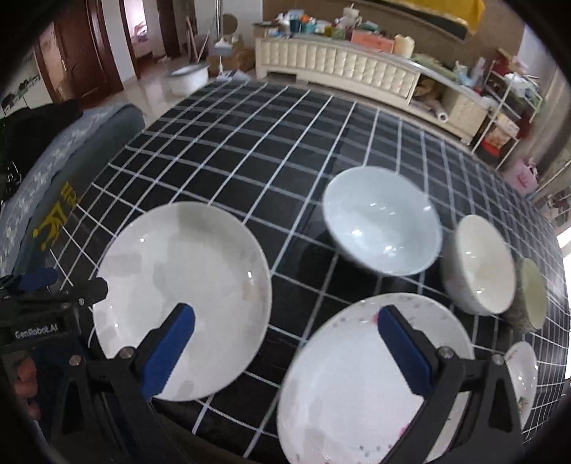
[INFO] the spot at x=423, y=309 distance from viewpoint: 0.160 meters
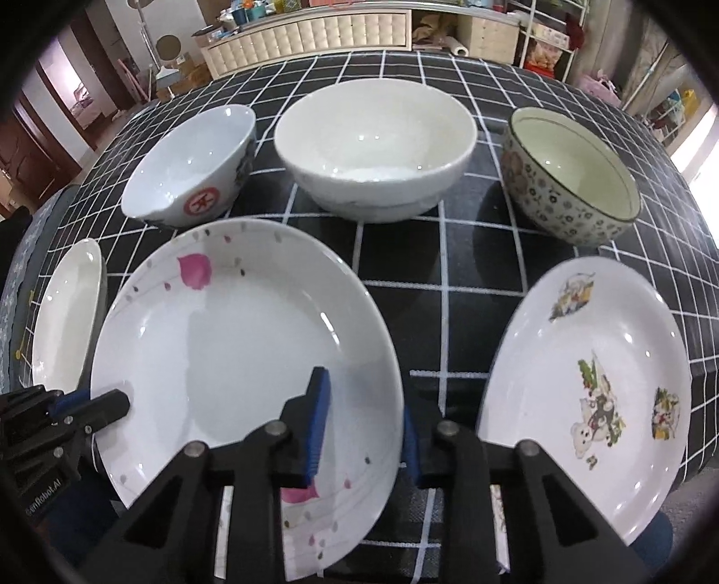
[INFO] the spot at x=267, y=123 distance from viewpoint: 0.222 meters
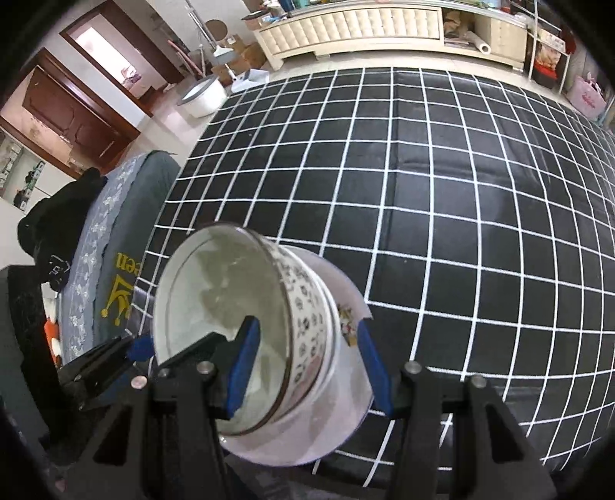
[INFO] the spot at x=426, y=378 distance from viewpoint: 0.068 meters
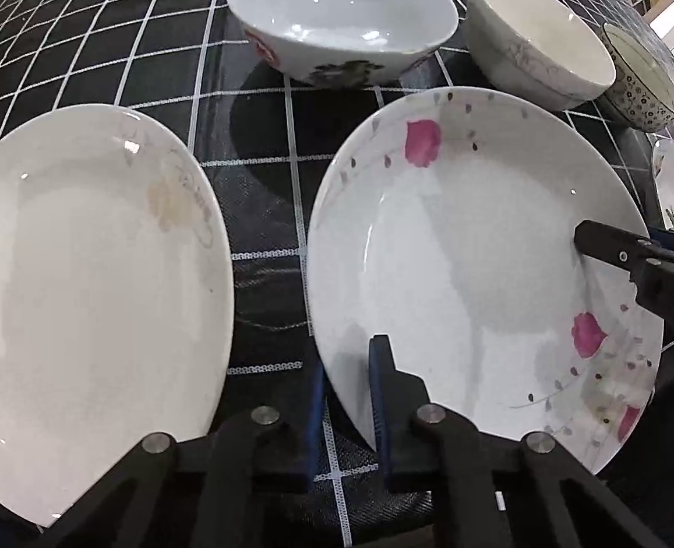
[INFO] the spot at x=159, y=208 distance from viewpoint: 0.129 meters
